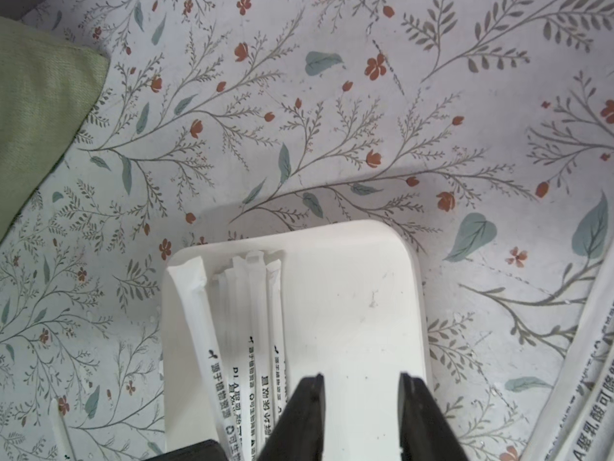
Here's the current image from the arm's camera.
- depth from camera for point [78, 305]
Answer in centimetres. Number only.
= 39.4
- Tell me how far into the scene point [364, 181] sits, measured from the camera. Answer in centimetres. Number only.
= 22.1
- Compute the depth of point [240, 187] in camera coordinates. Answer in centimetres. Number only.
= 28.1
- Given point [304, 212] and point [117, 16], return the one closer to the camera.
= point [304, 212]
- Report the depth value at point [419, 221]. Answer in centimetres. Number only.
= 19.9
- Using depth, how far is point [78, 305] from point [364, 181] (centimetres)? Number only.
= 34.3
